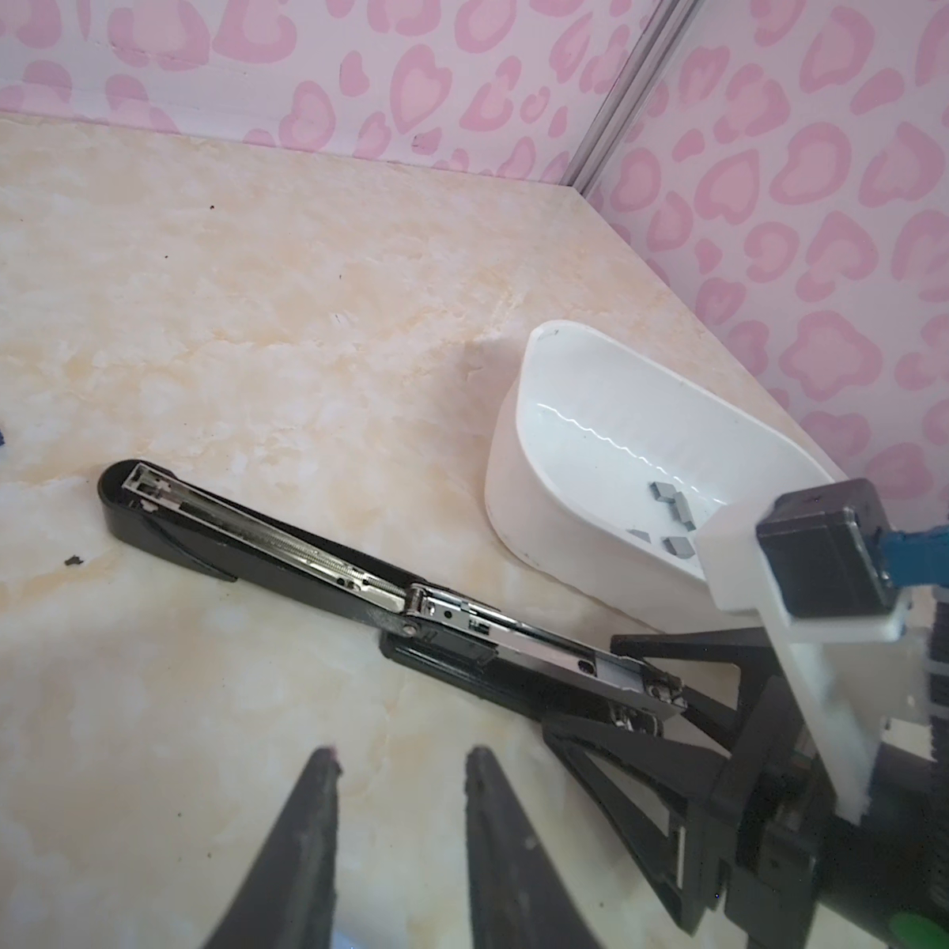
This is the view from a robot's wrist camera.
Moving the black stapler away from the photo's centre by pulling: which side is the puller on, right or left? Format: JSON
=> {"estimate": "left"}
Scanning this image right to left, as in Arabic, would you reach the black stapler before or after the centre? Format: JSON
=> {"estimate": "after"}
